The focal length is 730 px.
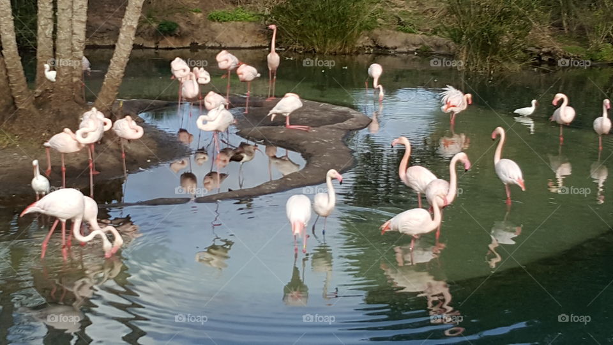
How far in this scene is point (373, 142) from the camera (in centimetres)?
1012

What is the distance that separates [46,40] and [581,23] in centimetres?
1455

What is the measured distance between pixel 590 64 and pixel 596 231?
12.9 meters

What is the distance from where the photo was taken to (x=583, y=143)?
33.2 ft

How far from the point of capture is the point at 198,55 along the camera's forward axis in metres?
19.1

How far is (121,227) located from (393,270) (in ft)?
8.39

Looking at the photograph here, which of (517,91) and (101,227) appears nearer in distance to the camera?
(101,227)

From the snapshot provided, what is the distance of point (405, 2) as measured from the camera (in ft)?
73.1

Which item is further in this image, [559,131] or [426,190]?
[559,131]

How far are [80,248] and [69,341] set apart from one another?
169 cm

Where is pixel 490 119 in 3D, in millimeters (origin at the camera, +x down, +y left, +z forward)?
(-844, -2941, 11664)

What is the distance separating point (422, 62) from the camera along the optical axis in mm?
18391

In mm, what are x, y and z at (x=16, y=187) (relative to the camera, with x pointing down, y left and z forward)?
(160, 3084, 7754)

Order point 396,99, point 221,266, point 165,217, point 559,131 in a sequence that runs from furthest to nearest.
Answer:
point 396,99, point 559,131, point 165,217, point 221,266

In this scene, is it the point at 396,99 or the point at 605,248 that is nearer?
the point at 605,248

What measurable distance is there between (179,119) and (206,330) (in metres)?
7.10

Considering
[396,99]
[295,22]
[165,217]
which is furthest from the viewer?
[295,22]

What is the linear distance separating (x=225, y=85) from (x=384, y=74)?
397cm

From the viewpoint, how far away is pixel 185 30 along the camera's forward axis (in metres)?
20.2

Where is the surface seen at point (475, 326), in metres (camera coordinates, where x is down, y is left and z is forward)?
(1.04, -1.14, 4.92)

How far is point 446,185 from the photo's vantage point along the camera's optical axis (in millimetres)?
6590

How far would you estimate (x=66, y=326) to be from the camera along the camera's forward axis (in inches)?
190

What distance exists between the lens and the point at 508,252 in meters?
6.26
